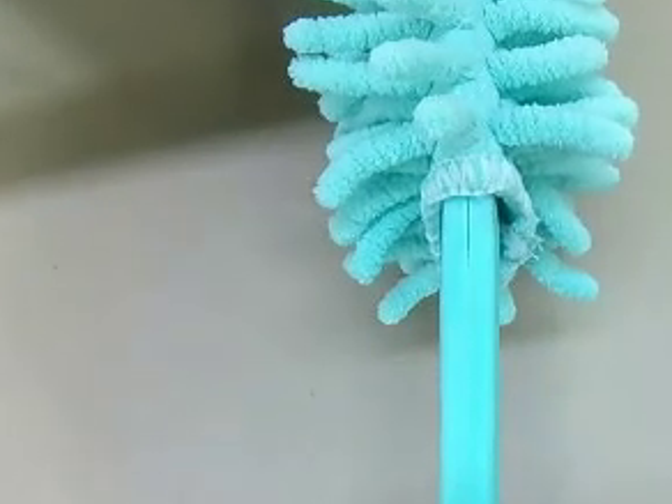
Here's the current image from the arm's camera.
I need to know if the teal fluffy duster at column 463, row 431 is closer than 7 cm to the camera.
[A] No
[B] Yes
A
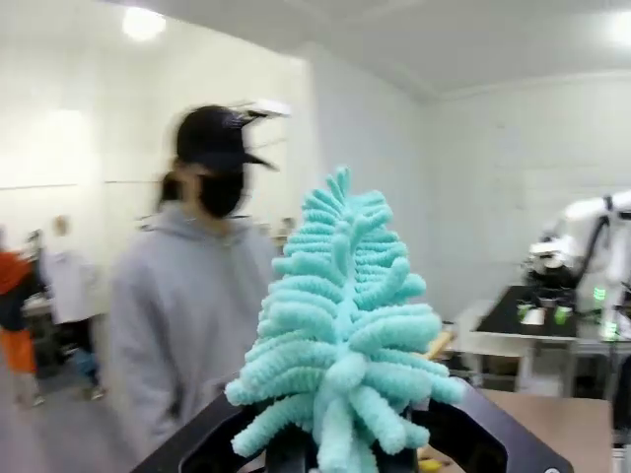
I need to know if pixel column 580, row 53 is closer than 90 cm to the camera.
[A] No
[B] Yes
A
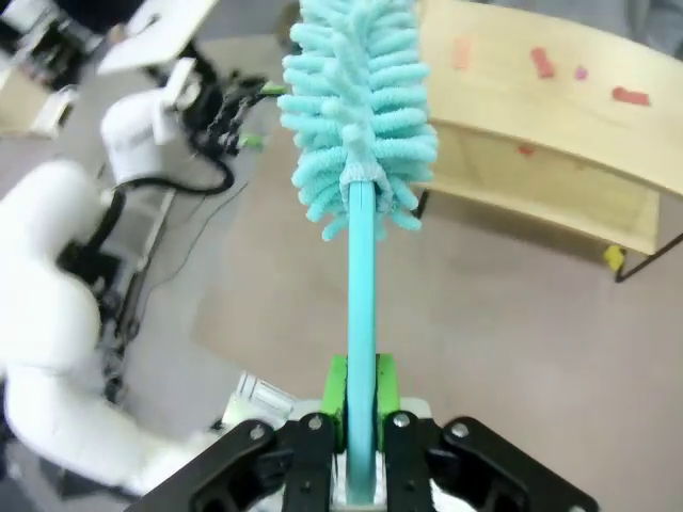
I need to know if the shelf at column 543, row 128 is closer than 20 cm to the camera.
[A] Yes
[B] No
B
